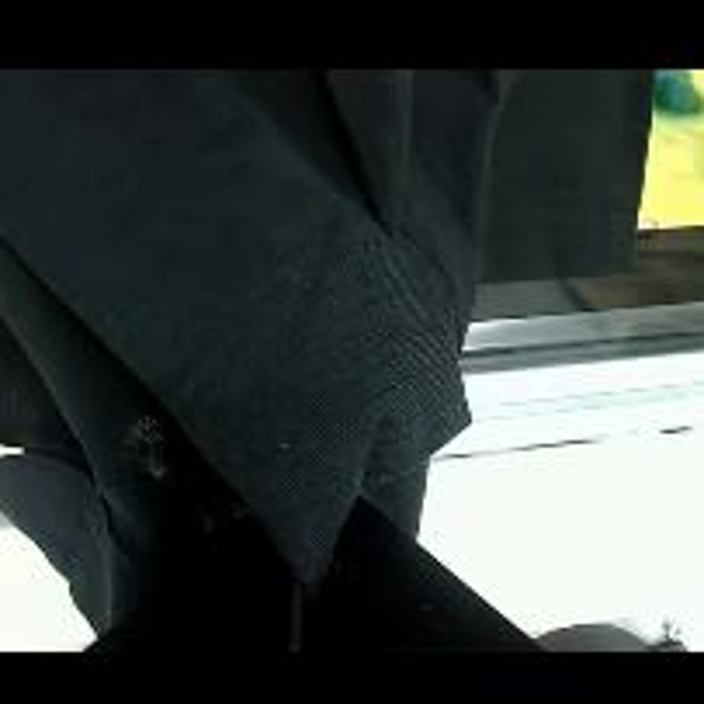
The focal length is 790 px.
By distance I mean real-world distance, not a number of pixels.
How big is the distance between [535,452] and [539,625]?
9.4 centimetres

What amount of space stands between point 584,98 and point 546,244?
5.8cm

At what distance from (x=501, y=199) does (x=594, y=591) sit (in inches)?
8.09

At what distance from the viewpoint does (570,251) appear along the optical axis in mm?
346

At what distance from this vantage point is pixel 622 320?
0.37 m

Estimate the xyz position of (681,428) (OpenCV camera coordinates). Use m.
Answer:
(0.158, 0.037, 0.390)

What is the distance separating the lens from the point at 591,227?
34.4cm

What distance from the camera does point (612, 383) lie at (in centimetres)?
37.5

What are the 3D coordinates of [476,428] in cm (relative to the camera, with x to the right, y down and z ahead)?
(5.7, 3.5, 36.8)

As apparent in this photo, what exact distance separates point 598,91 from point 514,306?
90 mm

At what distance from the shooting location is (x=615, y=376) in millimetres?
374

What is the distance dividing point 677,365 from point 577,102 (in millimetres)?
132

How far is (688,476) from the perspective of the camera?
0.40 m

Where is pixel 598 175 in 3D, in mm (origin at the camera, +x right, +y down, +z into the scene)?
(101, -72, 338)

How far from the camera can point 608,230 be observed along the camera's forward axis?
1.137 feet

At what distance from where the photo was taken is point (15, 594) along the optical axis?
1.115 ft

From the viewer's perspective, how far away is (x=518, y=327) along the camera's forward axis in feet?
1.17
